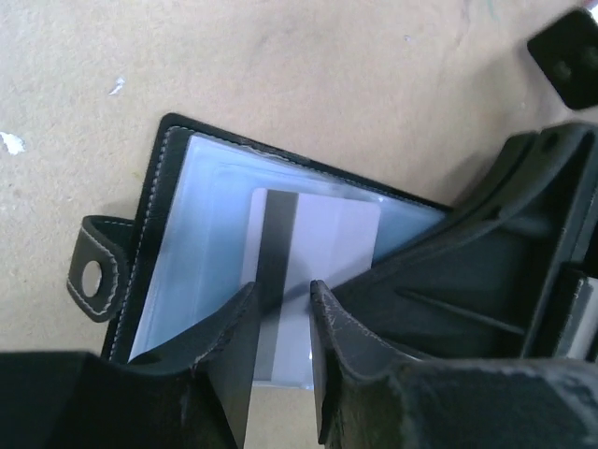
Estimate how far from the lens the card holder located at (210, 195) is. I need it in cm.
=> 13.7 cm
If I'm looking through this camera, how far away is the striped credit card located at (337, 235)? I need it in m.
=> 0.158 m
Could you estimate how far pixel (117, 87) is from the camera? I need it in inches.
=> 4.7 in
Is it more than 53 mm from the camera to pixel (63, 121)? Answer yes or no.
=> Yes
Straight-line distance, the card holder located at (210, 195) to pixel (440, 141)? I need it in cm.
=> 11.3 cm
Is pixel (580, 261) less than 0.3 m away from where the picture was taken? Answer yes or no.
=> Yes
